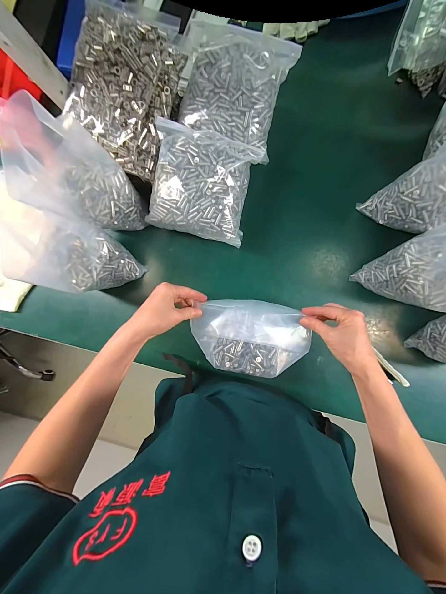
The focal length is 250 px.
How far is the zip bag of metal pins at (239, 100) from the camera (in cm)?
41.9
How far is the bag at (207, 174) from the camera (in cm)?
43.0
